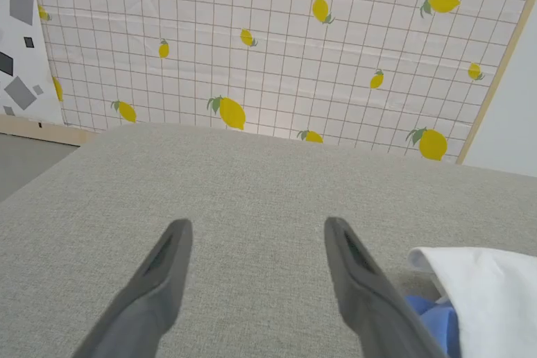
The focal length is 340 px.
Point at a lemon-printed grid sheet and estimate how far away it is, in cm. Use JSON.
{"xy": [334, 56], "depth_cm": 90.0}
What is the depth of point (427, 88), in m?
0.90
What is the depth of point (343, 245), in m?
0.11
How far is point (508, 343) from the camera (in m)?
0.20
